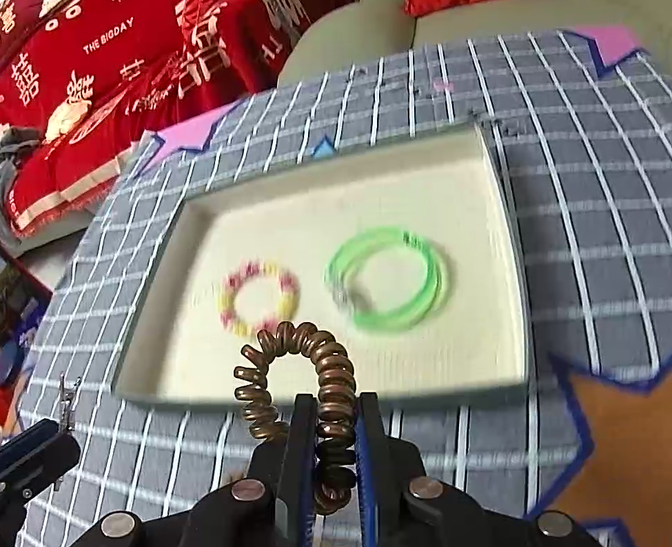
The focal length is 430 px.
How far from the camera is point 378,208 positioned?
337 millimetres

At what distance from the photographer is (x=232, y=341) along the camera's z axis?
0.310 m

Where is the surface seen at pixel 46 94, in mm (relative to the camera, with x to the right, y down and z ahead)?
(-1423, -915, 1608)

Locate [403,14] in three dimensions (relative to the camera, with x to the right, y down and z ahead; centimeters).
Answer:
(15.7, -60.4, 84.7)

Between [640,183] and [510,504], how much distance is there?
25.2 centimetres

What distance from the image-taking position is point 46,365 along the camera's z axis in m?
0.401

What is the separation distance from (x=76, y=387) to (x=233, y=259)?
0.212 m

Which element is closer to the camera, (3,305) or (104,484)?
(104,484)

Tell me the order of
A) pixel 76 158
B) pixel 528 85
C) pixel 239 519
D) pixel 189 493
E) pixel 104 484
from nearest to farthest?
pixel 239 519
pixel 189 493
pixel 104 484
pixel 528 85
pixel 76 158

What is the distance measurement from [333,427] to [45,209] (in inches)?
68.32

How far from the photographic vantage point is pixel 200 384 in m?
0.300

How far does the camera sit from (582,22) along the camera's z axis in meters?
0.592

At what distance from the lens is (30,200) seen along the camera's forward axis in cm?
137.3

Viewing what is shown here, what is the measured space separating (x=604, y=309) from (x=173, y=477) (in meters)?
0.309

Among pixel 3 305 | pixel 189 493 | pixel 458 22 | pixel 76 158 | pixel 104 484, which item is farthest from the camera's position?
pixel 76 158

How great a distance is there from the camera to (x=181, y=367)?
12.44 inches

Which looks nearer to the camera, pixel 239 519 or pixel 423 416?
pixel 239 519

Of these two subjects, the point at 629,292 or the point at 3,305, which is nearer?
the point at 629,292

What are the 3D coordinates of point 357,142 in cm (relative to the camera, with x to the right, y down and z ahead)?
(2.1, -13.0, 40.8)

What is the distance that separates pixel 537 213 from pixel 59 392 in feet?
1.562

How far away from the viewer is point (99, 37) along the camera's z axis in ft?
4.592

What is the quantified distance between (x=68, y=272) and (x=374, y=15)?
2.570 feet

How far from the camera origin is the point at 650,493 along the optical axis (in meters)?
0.151
